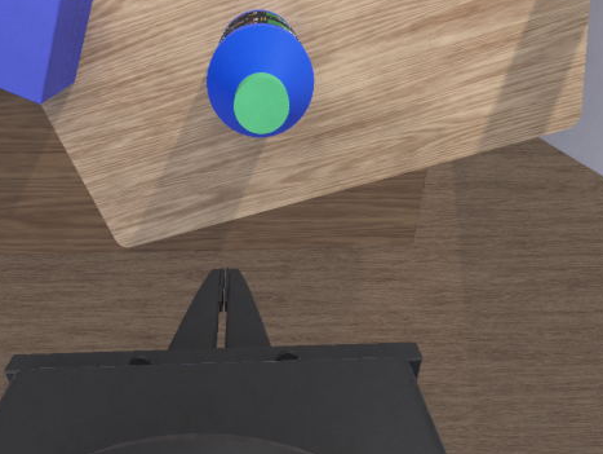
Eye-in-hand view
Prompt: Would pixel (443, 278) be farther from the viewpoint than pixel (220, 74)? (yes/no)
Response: yes

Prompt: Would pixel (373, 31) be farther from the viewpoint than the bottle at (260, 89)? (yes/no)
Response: yes

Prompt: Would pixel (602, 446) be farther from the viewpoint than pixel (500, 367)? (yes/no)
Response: yes

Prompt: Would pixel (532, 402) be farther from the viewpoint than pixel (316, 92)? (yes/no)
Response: yes

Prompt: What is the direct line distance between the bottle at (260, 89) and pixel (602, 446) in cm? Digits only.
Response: 265.5

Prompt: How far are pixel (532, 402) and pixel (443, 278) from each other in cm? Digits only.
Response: 84.6

